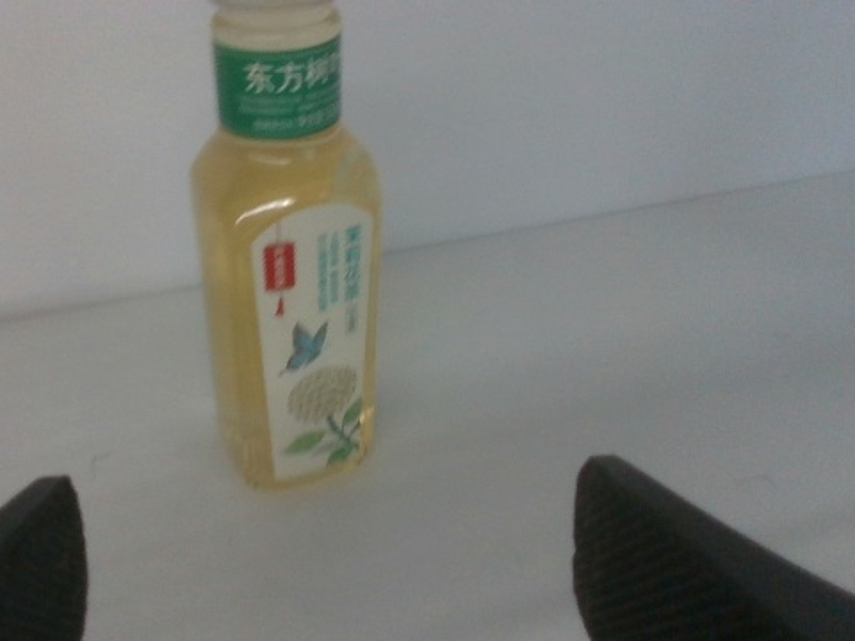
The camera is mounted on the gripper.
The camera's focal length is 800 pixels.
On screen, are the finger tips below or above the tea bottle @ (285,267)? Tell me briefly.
The finger tips appear below the tea bottle @ (285,267) in the picture.
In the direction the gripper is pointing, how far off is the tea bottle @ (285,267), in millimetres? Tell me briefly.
It's 150 mm.
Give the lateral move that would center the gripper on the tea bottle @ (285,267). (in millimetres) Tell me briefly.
About 12 mm to the left, I think.
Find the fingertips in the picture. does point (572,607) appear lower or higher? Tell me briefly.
Point (572,607) is lower in the picture.
